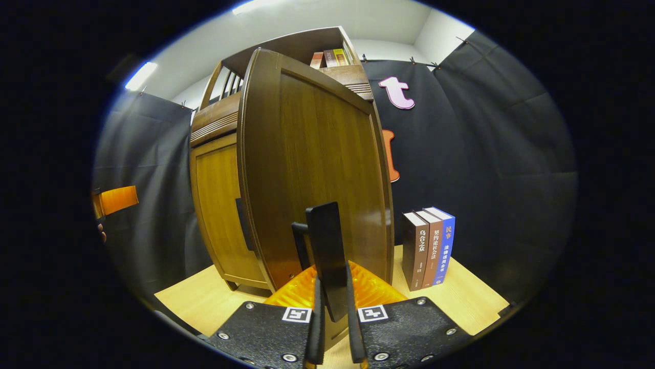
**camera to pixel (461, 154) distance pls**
27 inches

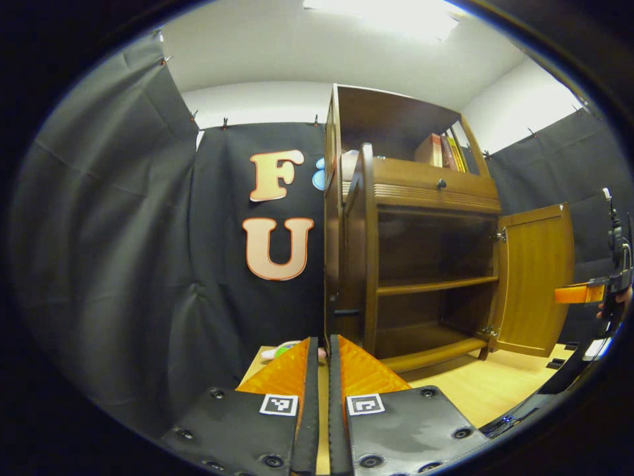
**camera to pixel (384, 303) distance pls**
32 inches

